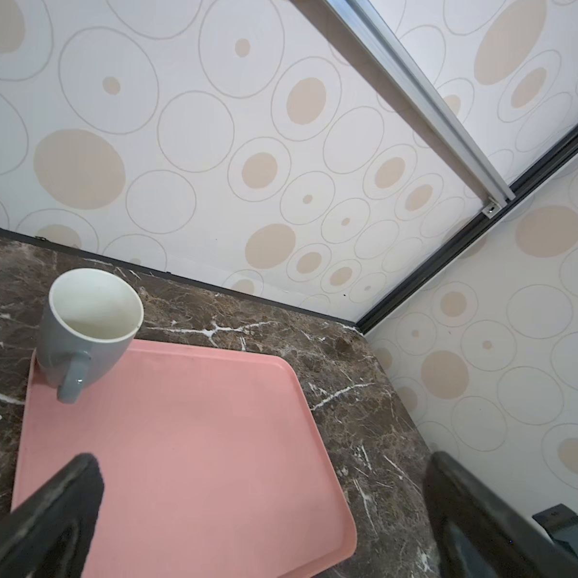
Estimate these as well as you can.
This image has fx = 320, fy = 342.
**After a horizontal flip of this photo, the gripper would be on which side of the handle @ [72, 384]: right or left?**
left

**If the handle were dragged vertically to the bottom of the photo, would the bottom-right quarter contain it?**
no

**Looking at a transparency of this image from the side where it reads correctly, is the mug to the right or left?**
left

